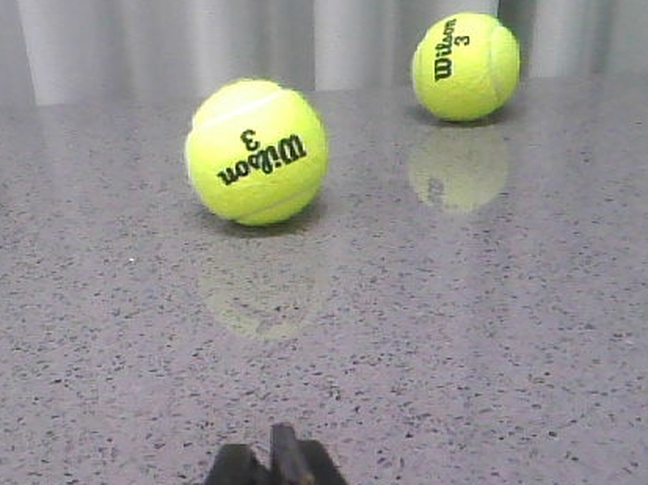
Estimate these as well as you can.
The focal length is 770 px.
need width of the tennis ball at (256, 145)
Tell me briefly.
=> The tennis ball at (256, 145): about 6.6 cm.
